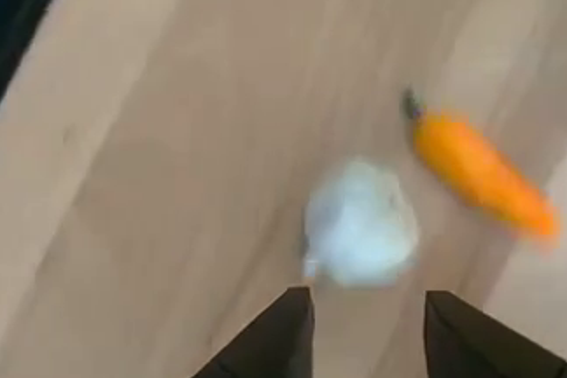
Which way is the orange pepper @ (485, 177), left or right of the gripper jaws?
Right

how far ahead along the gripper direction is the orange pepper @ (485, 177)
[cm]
6.3 cm

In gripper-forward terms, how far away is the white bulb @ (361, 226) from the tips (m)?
0.061 m

